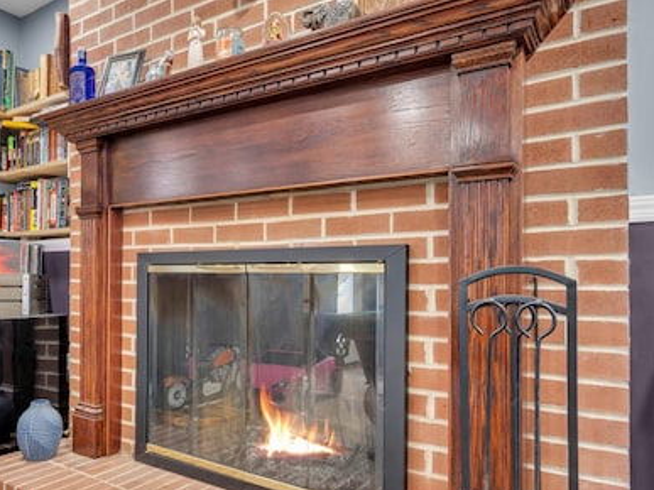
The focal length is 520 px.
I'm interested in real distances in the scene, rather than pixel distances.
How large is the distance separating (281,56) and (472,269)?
768mm

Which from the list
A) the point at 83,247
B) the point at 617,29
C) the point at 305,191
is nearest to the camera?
the point at 617,29

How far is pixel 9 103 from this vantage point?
2677 mm

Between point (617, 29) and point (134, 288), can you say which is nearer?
point (617, 29)

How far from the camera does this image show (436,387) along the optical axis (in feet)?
4.59

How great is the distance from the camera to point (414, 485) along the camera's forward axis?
142cm

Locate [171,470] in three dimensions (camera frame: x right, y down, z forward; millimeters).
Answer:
(-565, 820, 1784)

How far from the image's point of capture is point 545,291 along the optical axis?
132cm

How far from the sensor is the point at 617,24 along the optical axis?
4.22ft

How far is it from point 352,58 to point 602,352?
93 cm

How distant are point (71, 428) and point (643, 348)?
1975mm

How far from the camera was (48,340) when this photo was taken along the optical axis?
7.31ft

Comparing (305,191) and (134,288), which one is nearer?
(305,191)

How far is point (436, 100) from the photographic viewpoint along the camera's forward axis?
4.47ft

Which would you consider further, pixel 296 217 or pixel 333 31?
pixel 296 217

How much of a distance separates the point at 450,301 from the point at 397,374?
26 centimetres

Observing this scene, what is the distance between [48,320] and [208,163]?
47.6 inches

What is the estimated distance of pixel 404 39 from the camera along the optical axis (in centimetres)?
132

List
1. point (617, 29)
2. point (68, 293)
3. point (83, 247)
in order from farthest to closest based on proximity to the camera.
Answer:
point (68, 293) → point (83, 247) → point (617, 29)

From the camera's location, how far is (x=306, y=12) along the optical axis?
5.03 ft

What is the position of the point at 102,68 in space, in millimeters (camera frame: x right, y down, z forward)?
(-965, -757, 2131)

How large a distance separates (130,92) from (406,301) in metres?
1.15

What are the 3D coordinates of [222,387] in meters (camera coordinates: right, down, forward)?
(-0.37, 0.50, 1.75)
